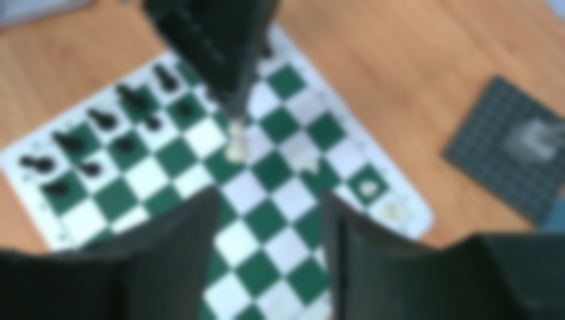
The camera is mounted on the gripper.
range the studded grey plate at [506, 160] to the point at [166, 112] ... 38.4 centimetres
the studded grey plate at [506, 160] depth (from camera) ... 31.7 centimetres
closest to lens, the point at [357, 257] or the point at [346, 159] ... The point at [357, 257]
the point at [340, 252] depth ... 9.3 centimetres
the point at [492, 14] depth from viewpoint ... 36.7 centimetres
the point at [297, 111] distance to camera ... 32.4 centimetres
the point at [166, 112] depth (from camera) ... 31.5 centimetres
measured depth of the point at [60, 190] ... 28.7 centimetres
